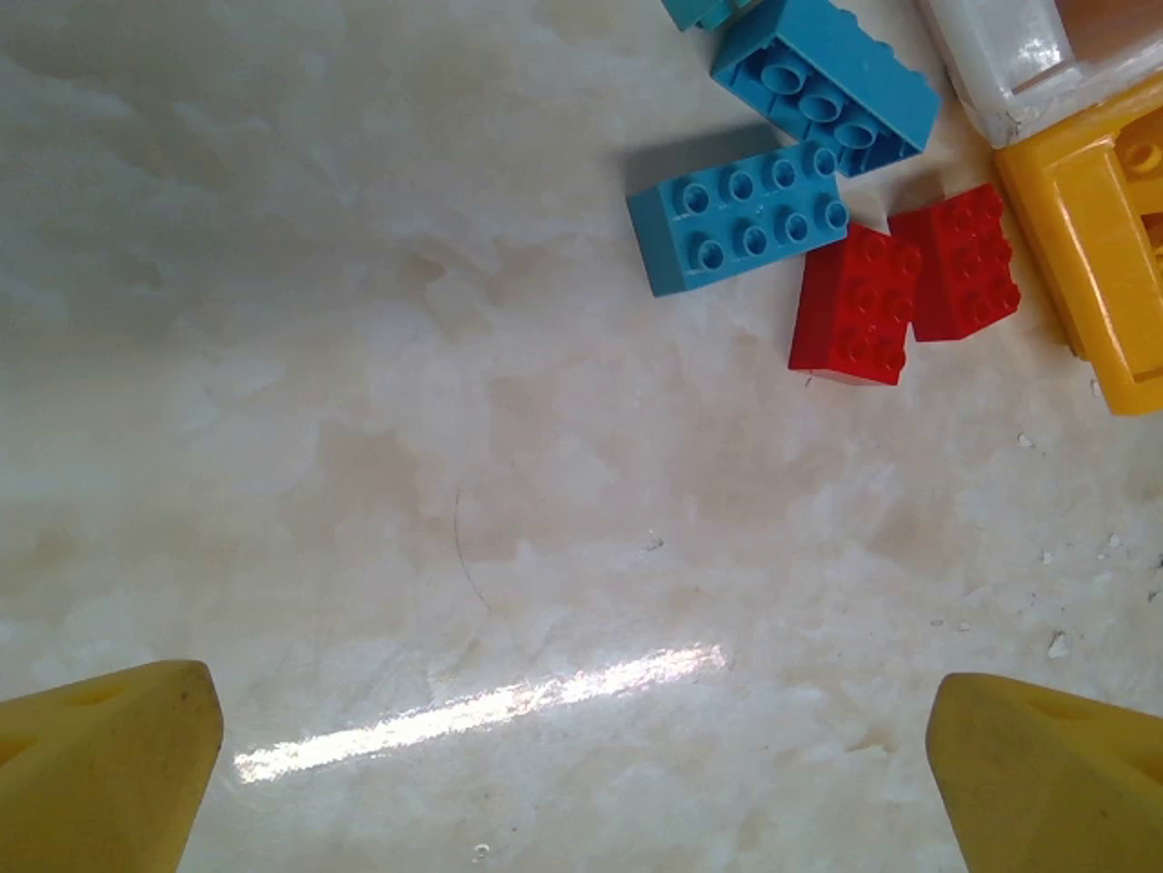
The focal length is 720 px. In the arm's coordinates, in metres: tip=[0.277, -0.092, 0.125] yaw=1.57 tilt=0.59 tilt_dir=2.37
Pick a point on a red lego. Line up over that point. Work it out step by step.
Red lego: at (967, 291)
Spot straight below the gripper: (400, 549)
Gap right in the image ≈ 0.193 m
Gap up in the image ≈ 0.081 m
Image right, in the arm's axes = (cos(yaw), sin(yaw)) = (cos(1.57), sin(1.57)) = (0.001, 1.000)
Image up, in the arm's axes = (-sin(yaw), cos(yaw)) = (-1.000, 0.001)
Move = gap right × image right + gap up × image up = 0.193 × (0.001, 1.000) + 0.081 × (-1.000, 0.001) = (-0.081, 0.193) m
Goal = tip + move = (0.277, -0.092) + (-0.081, 0.193) = (0.196, 0.101) m
Distance to move = √((-0.081)² + 0.193²) = 0.209 m
Lined up to begin with (within 0.02 m)? 0.209 ≥ 0.02, so no
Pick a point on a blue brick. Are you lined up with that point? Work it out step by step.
Blue brick: at (796, 59)
Spot straight below the gripper: (400, 549)
Gap right in the image ≈ 0.107 m
Gap up in the image ≈ 0.141 m
Image right, in the arm's axes = (cos(yaw), sin(yaw)) = (cos(1.57), sin(1.57)) = (0.001, 1.000)
Image up, in the arm's axes = (-sin(yaw), cos(yaw)) = (-1.000, 0.001)
Move = gap right × image right + gap up × image up = 0.107 × (0.001, 1.000) + 0.141 × (-1.000, 0.001) = (-0.141, 0.107) m
Goal = tip + move = (0.277, -0.092) + (-0.141, 0.107) = (0.136, 0.015) m
Distance to move = √((-0.141)² + 0.107²) = 0.177 m
Lined up (within 0.02 m)? 0.177 ≥ 0.02, so no
